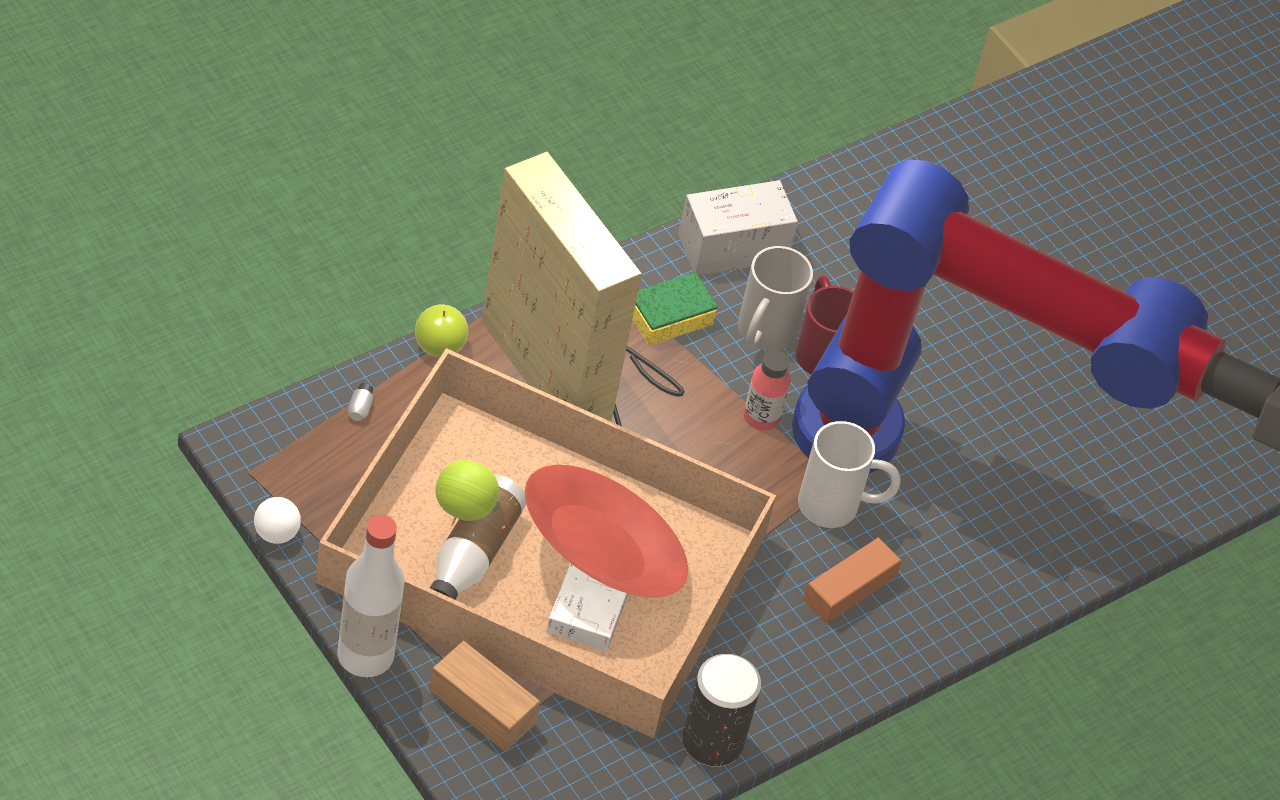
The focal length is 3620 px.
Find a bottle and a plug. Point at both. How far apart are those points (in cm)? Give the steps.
Bottle: at (477, 541), depth ≈ 385.1 cm
Plug: at (361, 402), depth ≈ 398.5 cm
Gap across the image ≈ 19.9 cm
Depth gap = 398.5 - 385.1 = 13.4 cm
Total distance = √(gap across the image² + depth gap²) = √(19.9² + 13.4²) = 24.0 cm
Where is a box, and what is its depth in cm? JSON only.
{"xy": [559, 288], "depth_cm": 389.1}
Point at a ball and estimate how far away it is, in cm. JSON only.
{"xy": [277, 520], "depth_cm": 384.9}
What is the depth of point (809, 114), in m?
5.626
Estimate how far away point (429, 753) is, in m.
3.751
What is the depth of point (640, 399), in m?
4.067
